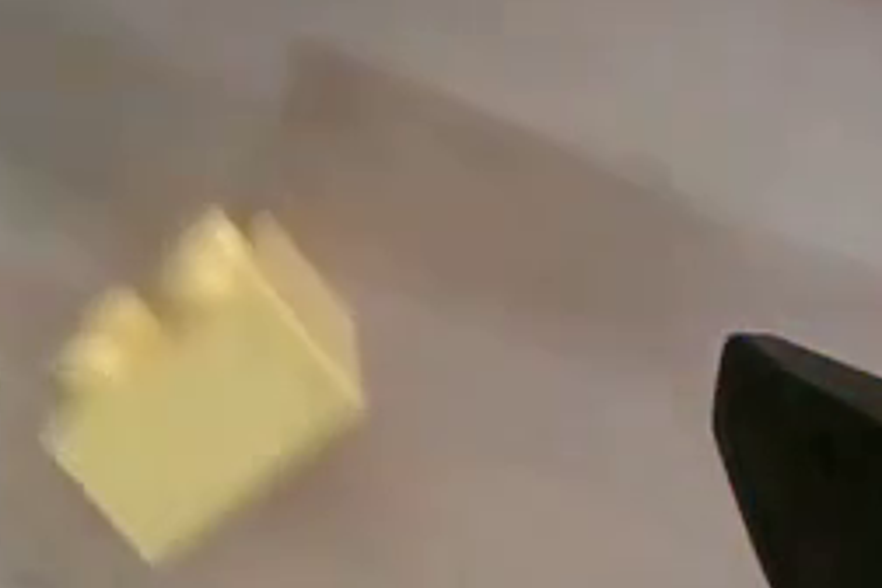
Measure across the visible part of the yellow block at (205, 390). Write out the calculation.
Physical size ~ 2.9 cm
Opposite edges: (127, 291), (277, 480)
Size in pixels = sqrt((277 - 127)**2 + (480 - 291)**2) = 241 px
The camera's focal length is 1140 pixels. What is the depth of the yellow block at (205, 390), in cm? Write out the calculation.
Depth = focal length * physical size / size in pixels = 1140 * 2.9 / 241 = 13.7 cm
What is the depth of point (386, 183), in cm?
15.2
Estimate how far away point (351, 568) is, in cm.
16.5
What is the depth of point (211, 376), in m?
0.126
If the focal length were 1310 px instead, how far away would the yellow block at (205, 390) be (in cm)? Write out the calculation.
Depth = focal length * physical size / size in pixels = 1310 * 2.9 / 241 = 15.8 cm
